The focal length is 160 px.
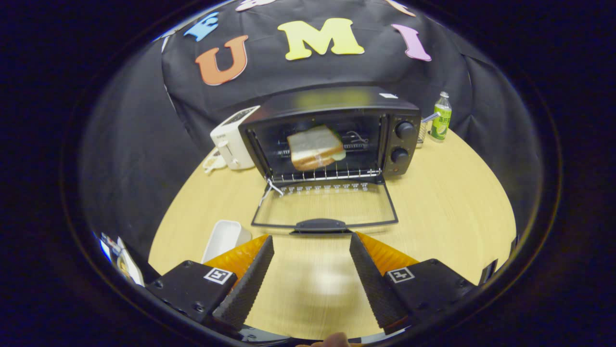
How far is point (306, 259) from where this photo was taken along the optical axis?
20.7cm

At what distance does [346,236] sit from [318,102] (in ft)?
0.857

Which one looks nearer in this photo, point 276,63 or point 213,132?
point 213,132

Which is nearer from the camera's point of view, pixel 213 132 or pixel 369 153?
pixel 369 153

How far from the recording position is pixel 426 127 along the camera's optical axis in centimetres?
43.8

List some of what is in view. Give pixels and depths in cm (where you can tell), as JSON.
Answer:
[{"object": "toaster oven", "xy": [332, 132]}, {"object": "green bottle", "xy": [441, 118]}, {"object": "white tray", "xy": [222, 239], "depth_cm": 23.3}, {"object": "white toaster", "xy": [233, 140], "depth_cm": 34.3}, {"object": "sandwich", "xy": [315, 147], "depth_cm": 27.4}, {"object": "wire rack", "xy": [327, 172]}]

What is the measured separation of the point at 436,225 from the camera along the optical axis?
7.51 inches

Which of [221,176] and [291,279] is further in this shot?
[221,176]

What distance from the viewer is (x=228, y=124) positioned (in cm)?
35.9

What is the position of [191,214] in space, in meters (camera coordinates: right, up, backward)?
(-0.337, -0.124, -0.318)

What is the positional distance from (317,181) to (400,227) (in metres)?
0.195

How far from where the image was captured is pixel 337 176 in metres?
0.298

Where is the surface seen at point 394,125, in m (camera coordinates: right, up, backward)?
(0.132, 0.092, -0.211)

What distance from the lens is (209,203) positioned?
34.2 centimetres

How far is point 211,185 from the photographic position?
15.80 inches

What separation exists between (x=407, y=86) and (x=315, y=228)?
77.0 cm

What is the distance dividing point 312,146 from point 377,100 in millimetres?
152

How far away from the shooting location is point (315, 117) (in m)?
0.214
